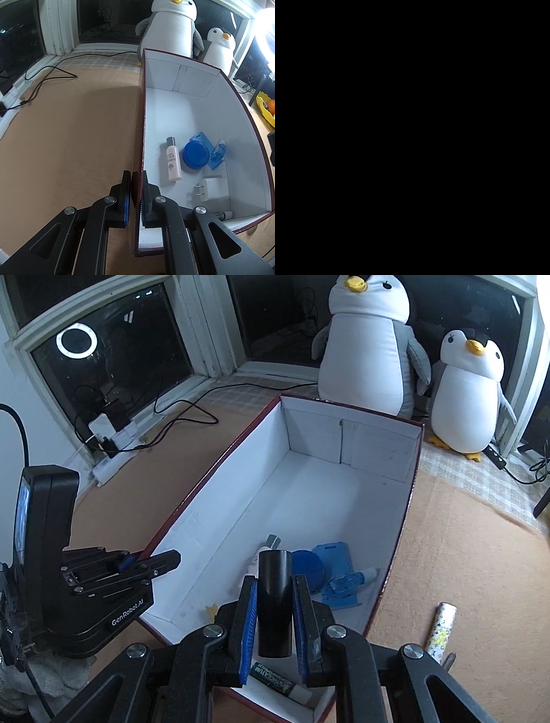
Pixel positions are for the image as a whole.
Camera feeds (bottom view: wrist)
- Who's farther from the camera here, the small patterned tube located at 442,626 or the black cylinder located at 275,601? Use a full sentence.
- As for the small patterned tube located at 442,626 and the black cylinder located at 275,601, the farther away is the small patterned tube.
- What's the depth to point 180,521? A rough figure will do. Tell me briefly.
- The camera sees point 180,521 at a depth of 23 centimeters.
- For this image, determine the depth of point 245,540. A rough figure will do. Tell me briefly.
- The distance between the lens and point 245,540 is 30 centimeters.
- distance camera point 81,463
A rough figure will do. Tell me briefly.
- The distance between the lens and point 81,463 is 42 centimeters.
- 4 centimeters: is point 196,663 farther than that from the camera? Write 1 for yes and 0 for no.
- 1
